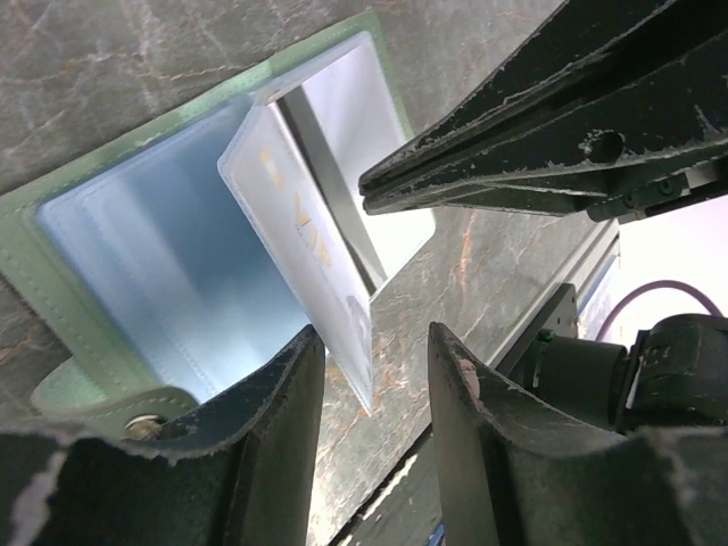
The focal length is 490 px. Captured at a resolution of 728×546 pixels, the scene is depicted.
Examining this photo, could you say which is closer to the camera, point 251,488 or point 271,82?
point 251,488

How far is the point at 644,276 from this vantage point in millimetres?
595

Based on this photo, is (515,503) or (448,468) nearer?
(515,503)

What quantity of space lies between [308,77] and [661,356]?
0.270 metres

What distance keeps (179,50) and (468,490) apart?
0.457ft

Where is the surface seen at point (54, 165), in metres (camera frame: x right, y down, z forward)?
(-0.076, -0.026, 0.122)

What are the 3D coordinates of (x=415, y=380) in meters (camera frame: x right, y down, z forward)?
(0.027, 0.056, 0.256)

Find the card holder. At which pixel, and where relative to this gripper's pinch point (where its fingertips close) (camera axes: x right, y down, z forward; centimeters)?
(118, 245), offset (-6.5, -2.6, -2.3)

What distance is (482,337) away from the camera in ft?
1.033

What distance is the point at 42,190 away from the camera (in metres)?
0.118

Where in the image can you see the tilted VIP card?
(295, 233)

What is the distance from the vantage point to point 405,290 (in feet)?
0.798

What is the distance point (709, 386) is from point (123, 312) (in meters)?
0.298

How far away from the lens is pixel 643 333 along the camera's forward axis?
34.2 cm

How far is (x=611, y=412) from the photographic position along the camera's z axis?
31.2 centimetres

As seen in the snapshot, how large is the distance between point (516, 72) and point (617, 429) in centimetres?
26.3

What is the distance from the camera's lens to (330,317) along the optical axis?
6.12 inches

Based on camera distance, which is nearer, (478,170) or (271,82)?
(478,170)

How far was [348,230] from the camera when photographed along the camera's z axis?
0.189 metres
